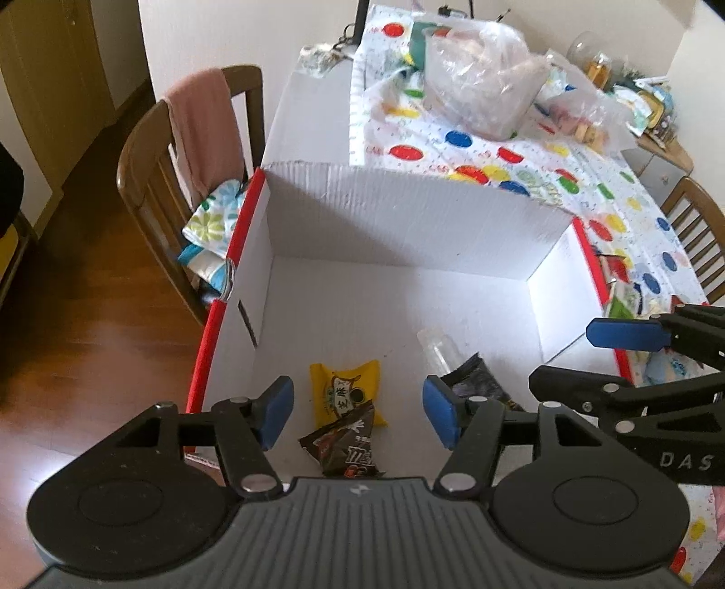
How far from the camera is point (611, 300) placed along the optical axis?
0.28 m

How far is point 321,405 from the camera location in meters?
0.23

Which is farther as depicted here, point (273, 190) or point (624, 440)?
point (273, 190)

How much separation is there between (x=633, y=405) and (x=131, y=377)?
118.2 cm

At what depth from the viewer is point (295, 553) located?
0.04m

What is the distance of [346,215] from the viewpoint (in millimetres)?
267

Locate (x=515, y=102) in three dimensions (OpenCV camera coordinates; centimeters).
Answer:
(24.0, -30.6, 41.4)

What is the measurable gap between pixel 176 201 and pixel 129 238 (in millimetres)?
911

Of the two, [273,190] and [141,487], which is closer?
[141,487]

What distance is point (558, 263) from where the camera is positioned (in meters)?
0.27

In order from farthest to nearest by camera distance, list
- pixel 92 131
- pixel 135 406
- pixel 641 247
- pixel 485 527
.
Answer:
1. pixel 92 131
2. pixel 135 406
3. pixel 641 247
4. pixel 485 527

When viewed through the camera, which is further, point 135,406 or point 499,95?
point 135,406

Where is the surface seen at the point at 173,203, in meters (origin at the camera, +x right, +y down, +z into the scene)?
(-0.332, -0.177, 0.524)

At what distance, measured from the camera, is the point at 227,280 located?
0.593 feet

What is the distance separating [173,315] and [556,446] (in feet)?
3.86

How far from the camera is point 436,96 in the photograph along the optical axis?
0.46m

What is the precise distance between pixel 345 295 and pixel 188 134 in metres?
0.45

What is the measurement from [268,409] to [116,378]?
3.698 ft

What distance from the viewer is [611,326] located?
0.15 metres

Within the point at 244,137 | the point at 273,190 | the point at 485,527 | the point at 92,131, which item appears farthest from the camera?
the point at 92,131

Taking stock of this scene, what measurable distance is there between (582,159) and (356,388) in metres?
0.62

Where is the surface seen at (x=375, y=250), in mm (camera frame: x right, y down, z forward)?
(15, -46, 301)

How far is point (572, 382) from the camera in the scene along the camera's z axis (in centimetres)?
12.4
